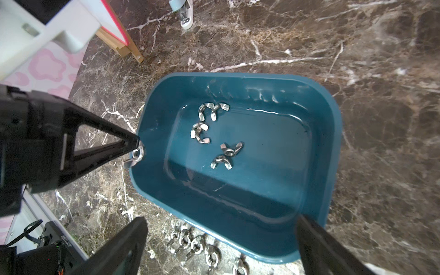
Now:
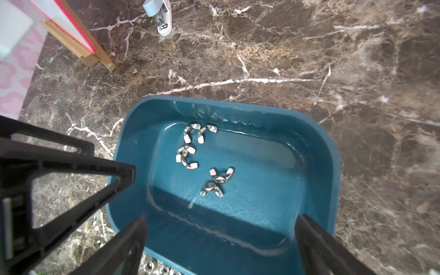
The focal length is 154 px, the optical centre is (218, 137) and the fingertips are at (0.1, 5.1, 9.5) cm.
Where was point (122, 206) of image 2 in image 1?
[142, 174]
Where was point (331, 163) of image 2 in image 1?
[333, 127]
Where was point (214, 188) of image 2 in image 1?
[224, 160]
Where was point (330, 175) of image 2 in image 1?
[331, 140]
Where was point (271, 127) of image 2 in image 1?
[279, 100]
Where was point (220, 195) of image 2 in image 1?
[229, 167]
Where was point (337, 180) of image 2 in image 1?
[338, 146]
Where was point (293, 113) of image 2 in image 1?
[298, 78]
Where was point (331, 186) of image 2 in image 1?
[331, 151]
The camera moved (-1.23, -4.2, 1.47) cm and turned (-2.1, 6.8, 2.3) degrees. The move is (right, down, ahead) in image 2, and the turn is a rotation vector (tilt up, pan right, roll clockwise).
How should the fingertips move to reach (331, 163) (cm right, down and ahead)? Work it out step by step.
Match in image 1: (333, 127)
Lens distortion: small
Without the rotation = (333, 127) rotated by (2.1, -6.8, -2.3) degrees = (307, 118)
Shift in y = 118 - 163 = -45 px
Pixels from centre = 118 - 137 = -19 px
Depth = (focal length * move down - pixels from centre * move ahead) / shift = (154 * (-4.2) - (-19) * 1.47) / (-45) = (-646.8 - (-27.93)) / (-45) = -618.87 / (-45) = 13.8 cm
Right of the camera ~ 10.2 cm
Down from the camera ~ 2.1 cm
From the fingertips = (right, down, depth) - fingertips = (10.2, 2.1, 13.8) - (0.1, 5.1, 9.5) = (10.1, -3.0, 4.3) cm
If I closed now, would that point be between the fingertips? no
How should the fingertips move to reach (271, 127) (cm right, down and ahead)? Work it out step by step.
Match in image 1: (279, 100)
Lens distortion: small
Without the rotation = (279, 100) rotated by (2.1, -6.8, -2.3) degrees = (258, 94)
Shift in y = 94 - 127 = -33 px
Pixels from centre = 94 - 137 = -43 px
Depth = (focal length * move down - pixels from centre * move ahead) / shift = (154 * (-4.2) - (-43) * 1.47) / (-33) = (-646.8 - (-63.21)) / (-33) = -583.59 / (-33) = 17.7 cm
Right of the camera = (x - centre x) * depth / focal length = (271 - 218) * 17.7 / 154 = 6.1 cm
Down from the camera = (y - centre y) * depth / focal length = (127 - 137) * 17.7 / 154 = -1.1 cm
From the fingertips = (right, down, depth) - fingertips = (6.1, -1.1, 17.7) - (0.1, 5.1, 9.5) = (6.0, -6.2, 8.2) cm
If I closed now, would that point be between the fingertips? no
